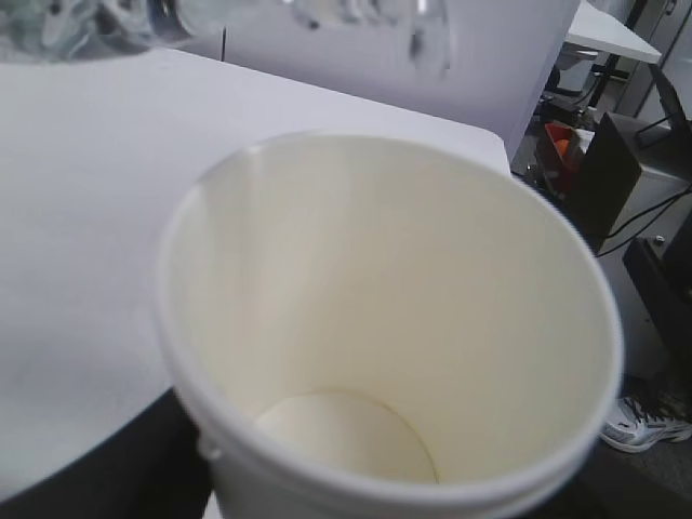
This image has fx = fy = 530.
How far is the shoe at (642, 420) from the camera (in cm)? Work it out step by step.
Real size ≈ 11.4 cm
Endpoints: (636, 395), (650, 447)
Apparent size = √((650 − 636)² + (447 − 395)²) = 54 px
Distance from the camera = focal length × real size ÷ apparent size = 530 × 11.4 ÷ 54 = 111.9 cm
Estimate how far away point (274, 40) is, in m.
0.711
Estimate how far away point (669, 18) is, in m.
1.921
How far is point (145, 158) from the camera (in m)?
0.437
